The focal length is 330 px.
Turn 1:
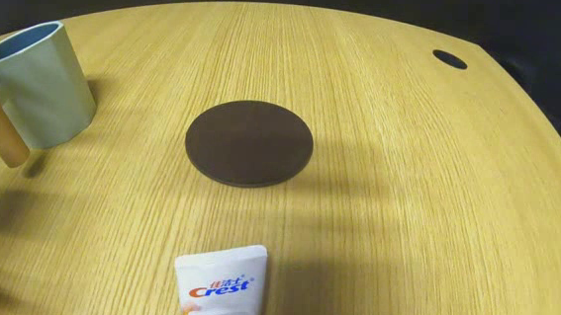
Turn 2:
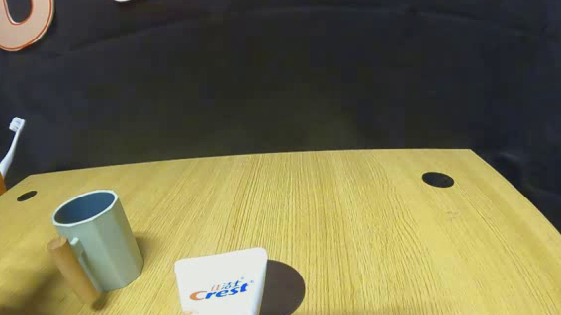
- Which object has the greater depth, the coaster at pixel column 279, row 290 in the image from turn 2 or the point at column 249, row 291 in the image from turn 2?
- Between the coaster at pixel column 279, row 290 in the image from turn 2 and the point at column 249, row 291 in the image from turn 2, the greater distance from the camera belongs to the coaster at pixel column 279, row 290 in the image from turn 2.
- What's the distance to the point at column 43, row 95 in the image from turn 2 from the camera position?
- The point at column 43, row 95 in the image from turn 2 sits 518 mm from the camera.
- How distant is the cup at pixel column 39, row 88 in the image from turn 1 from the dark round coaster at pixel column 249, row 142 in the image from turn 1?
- The real-world distance between the dark round coaster at pixel column 249, row 142 in the image from turn 1 and the cup at pixel column 39, row 88 in the image from turn 1 is approximately 152 mm.
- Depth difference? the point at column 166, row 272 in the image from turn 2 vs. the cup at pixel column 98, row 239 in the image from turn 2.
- The distance from the camera to the point at column 166, row 272 in the image from turn 2 minus the distance to the cup at pixel column 98, row 239 in the image from turn 2 comes out to 44 mm.
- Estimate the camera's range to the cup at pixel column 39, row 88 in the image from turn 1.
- Relative to the camera, the cup at pixel column 39, row 88 in the image from turn 1 sits at a depth of 164 mm.
